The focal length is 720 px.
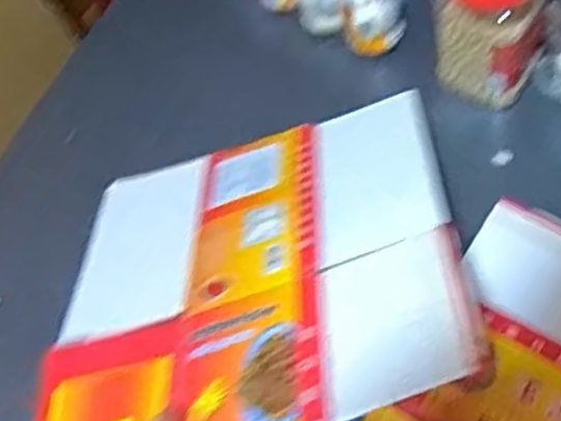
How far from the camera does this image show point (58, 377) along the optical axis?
57.8 centimetres

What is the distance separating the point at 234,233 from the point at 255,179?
3.18 inches

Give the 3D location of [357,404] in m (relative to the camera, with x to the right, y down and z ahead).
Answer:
(0.051, 0.122, 0.460)

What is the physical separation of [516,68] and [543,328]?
0.261 m

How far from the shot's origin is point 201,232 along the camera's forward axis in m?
0.640

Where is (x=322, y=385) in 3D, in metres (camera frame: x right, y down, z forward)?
(0.030, 0.113, 0.482)

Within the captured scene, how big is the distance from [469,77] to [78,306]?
408mm

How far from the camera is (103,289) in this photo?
65.2 centimetres

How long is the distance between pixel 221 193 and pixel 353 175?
0.399ft

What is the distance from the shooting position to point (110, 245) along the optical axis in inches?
26.69

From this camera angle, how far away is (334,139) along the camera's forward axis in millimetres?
696

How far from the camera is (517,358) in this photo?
589mm

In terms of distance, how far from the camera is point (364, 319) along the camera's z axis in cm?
50.1

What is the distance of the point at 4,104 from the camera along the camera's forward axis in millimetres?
1263

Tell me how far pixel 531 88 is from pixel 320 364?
40.0 cm

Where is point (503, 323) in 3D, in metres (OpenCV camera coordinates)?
(0.192, 0.098, 0.601)

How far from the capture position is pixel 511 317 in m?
0.603

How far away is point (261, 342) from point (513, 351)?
8.57 inches
